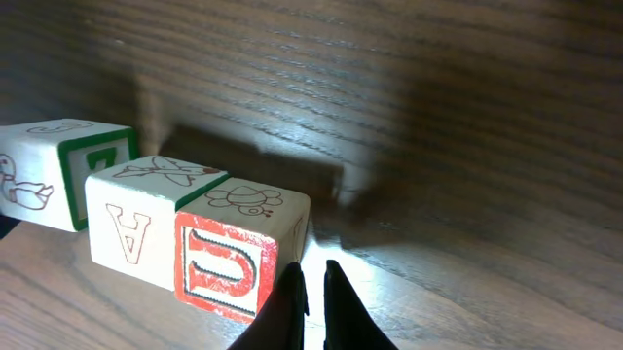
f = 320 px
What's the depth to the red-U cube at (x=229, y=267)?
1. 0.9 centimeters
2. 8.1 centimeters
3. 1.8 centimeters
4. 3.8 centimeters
2
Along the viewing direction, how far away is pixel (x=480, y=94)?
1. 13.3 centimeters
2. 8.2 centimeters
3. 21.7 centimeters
2
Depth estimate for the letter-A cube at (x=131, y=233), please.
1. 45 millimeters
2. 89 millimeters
2
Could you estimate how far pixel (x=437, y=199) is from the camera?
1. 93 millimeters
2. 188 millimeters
1
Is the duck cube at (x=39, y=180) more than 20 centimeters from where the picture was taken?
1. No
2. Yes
1
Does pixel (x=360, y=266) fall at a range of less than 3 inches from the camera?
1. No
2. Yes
1
